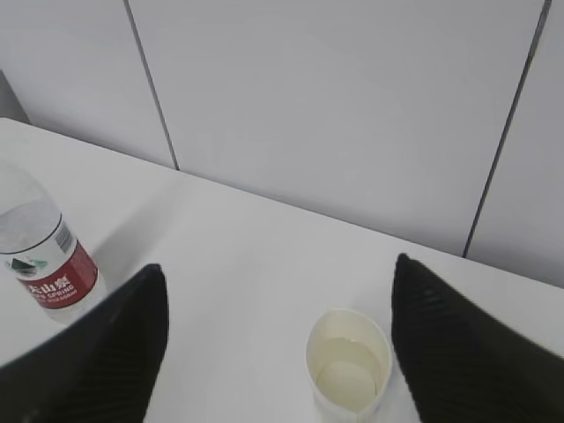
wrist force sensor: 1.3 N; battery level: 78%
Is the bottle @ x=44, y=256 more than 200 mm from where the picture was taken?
Yes

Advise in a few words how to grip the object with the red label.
Firmly, without squeezing too hard

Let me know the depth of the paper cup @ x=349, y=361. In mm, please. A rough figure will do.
It's roughly 381 mm from the lens.

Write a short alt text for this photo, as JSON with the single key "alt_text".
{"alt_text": "A white cup and a clear bottle with a red label on a white table, seen past a dark gripper."}

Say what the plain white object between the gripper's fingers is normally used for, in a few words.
Holding drinks

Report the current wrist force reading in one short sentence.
The wrist force sensor reads 1.3 N.

